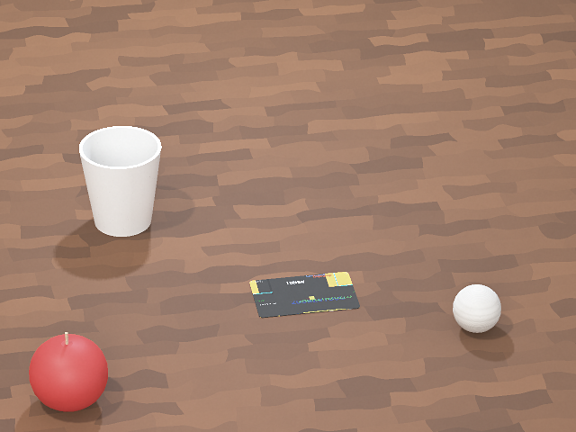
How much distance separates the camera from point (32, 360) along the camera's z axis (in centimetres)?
170.0

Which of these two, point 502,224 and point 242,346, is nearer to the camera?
point 242,346

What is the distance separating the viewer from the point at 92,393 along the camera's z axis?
5.552ft

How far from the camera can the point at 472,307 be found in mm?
1783

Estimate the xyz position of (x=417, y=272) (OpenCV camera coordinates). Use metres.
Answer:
(0.111, 0.048, 1.881)

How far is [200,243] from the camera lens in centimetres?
191.5

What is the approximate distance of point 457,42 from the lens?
7.298ft

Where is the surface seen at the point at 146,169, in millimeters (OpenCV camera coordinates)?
(-122, -40, 1884)

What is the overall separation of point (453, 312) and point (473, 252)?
117 millimetres

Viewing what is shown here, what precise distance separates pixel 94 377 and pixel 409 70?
0.62m

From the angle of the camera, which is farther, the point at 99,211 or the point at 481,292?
the point at 99,211

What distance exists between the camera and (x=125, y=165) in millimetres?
1943

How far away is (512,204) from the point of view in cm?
197.2

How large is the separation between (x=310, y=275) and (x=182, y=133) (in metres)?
0.26

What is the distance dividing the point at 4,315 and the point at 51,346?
0.14 metres

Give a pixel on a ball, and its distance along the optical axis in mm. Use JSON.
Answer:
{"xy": [477, 309], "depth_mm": 1782}

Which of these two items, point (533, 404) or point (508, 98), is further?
point (508, 98)

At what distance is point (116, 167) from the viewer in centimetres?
187.3
